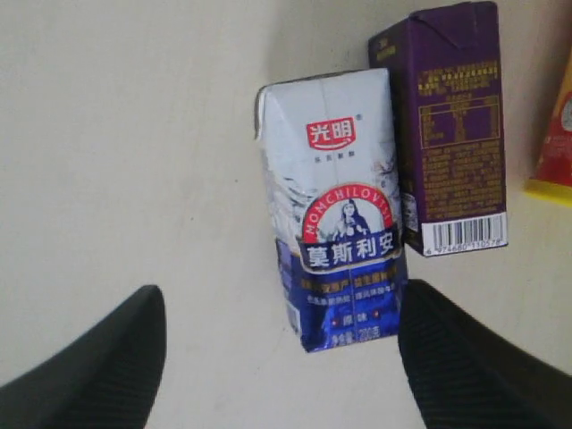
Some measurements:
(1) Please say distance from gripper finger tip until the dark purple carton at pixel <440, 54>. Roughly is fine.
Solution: 4 inches
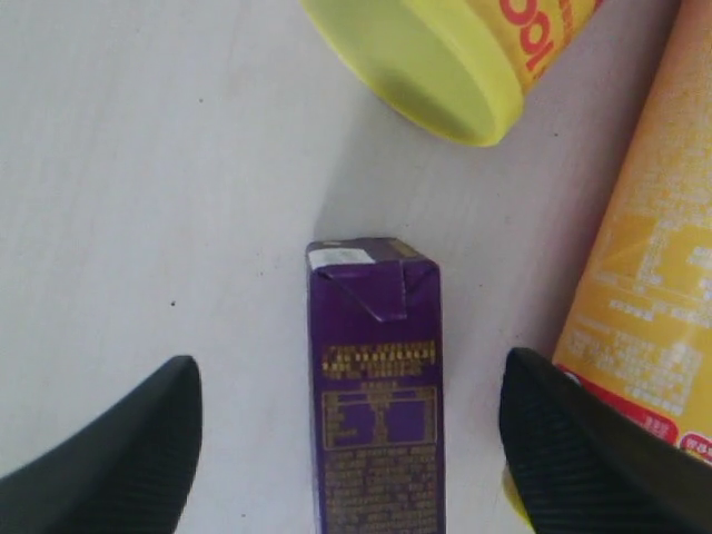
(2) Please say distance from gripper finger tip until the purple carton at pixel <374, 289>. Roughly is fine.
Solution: 1 inch
